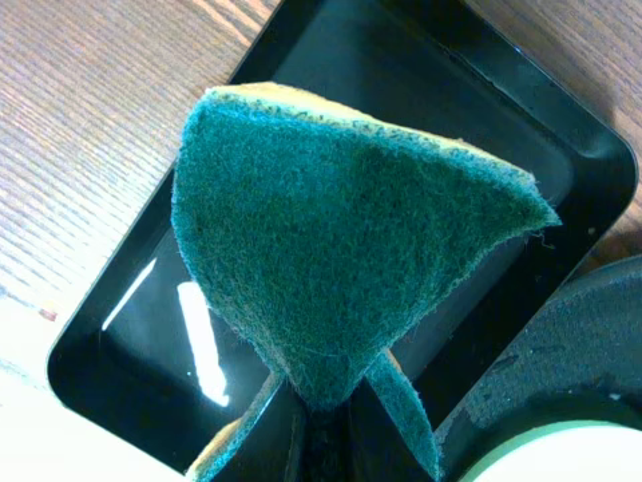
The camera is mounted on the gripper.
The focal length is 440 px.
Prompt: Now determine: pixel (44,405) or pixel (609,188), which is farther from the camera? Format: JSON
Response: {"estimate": "pixel (44,405)"}

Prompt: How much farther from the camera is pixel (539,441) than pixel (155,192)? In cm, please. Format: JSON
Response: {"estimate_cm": 6.3}

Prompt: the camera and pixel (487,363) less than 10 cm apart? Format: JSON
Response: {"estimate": false}

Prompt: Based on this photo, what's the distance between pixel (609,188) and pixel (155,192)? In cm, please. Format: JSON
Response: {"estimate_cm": 22.4}

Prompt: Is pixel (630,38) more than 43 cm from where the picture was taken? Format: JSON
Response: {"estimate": false}

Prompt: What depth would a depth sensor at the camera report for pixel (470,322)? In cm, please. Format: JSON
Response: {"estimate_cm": 25.6}

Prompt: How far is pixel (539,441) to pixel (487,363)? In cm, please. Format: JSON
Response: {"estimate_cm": 8.2}

